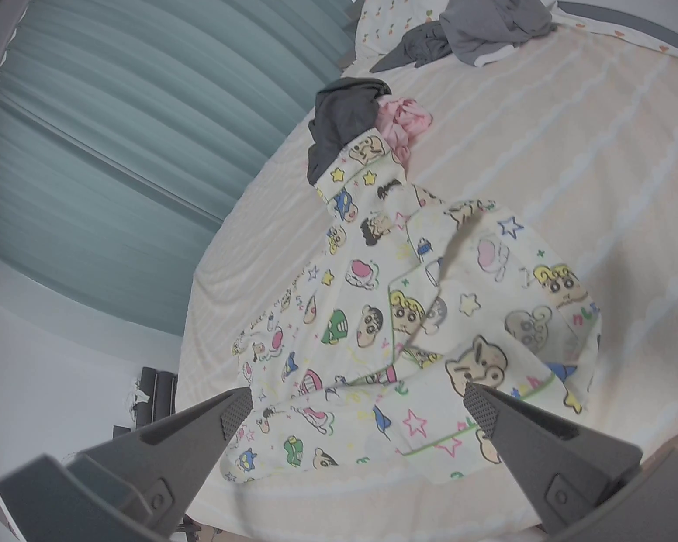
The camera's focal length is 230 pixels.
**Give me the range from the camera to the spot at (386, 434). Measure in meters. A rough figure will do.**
Approx. 0.19 m.

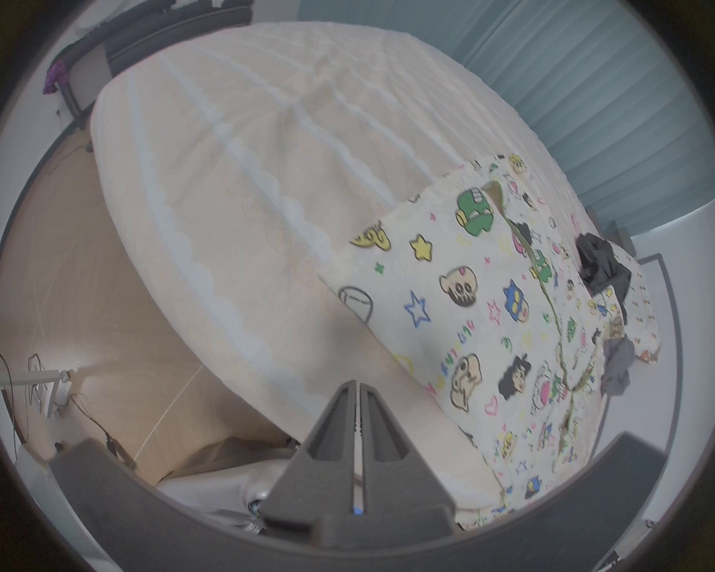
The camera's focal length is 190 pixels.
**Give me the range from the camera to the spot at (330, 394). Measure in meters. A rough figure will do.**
Approx. 0.11 m.

